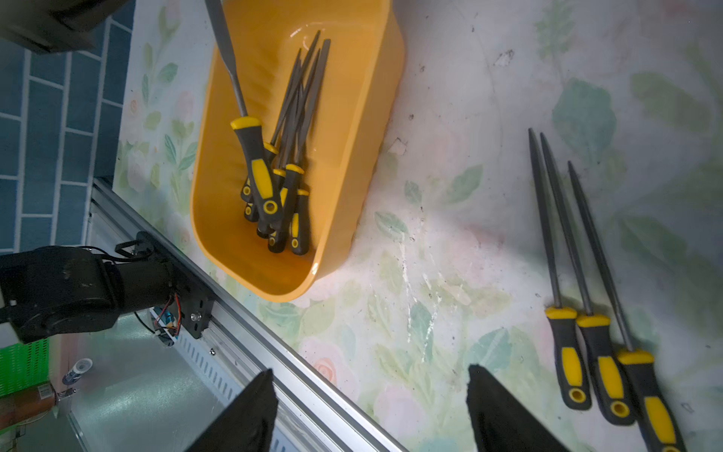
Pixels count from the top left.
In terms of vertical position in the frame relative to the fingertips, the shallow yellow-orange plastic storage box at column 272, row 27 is further up.
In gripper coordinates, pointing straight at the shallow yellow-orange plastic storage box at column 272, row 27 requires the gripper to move up.
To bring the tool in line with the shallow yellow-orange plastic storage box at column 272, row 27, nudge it left.
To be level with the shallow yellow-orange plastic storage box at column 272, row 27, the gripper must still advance 22 cm.
